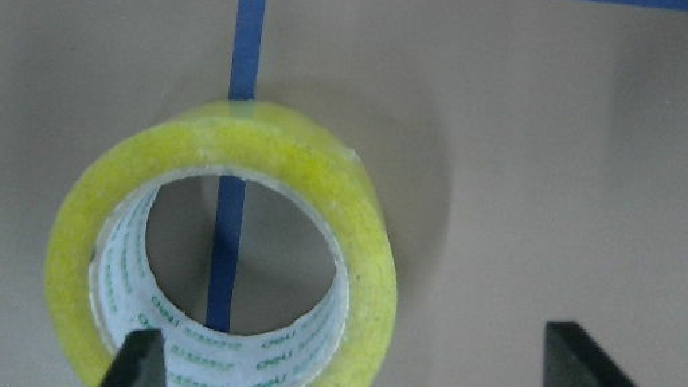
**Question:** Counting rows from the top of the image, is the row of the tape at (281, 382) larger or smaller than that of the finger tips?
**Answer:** larger

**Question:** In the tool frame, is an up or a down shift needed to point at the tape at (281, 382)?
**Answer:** down

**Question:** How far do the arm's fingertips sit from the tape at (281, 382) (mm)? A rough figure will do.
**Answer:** 61 mm

